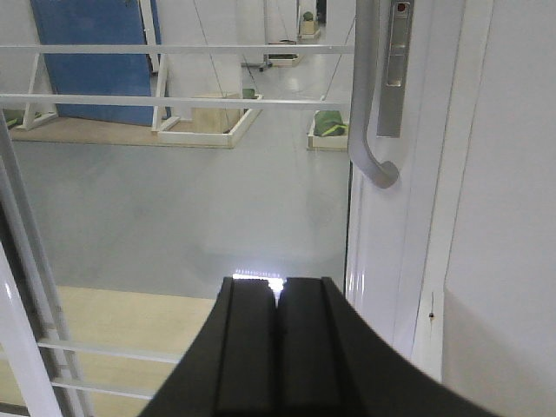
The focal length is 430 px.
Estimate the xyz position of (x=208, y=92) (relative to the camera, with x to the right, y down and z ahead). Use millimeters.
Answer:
(-89, -130, 559)

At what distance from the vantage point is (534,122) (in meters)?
0.49

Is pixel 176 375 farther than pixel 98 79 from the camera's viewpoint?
No

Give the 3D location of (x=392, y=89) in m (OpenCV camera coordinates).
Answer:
(0.134, -0.121, 0.505)

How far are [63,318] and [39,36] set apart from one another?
53.7 centimetres

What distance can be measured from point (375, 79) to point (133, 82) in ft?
1.03

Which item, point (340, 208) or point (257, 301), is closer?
point (257, 301)

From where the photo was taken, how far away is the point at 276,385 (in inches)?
3.01

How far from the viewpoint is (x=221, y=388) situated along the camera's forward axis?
0.244ft

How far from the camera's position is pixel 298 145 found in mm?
575

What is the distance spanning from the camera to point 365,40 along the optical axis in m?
0.46

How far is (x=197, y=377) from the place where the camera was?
0.253 feet

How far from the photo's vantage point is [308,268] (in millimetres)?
665

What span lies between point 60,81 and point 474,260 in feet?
2.03

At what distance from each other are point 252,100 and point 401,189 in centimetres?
22.4

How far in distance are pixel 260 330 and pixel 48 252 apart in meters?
0.80

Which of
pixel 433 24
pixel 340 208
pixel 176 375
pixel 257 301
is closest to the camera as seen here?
pixel 176 375

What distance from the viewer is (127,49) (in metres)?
0.55

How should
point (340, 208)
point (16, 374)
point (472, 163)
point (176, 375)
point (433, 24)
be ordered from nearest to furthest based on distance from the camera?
point (176, 375)
point (433, 24)
point (472, 163)
point (340, 208)
point (16, 374)

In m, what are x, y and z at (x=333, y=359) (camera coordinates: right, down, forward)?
(0.011, 0.032, 0.084)

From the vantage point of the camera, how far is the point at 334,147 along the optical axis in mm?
568

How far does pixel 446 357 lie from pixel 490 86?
41.4 centimetres

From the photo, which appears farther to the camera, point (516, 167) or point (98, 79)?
point (98, 79)
